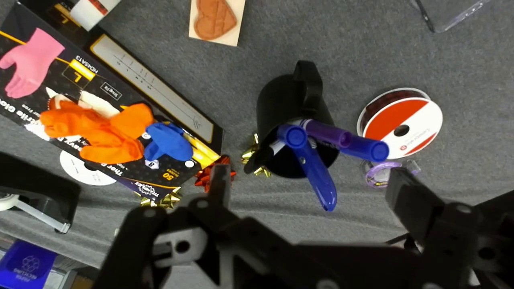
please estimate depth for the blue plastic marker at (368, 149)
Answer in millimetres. 212 millimetres
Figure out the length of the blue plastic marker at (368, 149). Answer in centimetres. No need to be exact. 3 centimetres
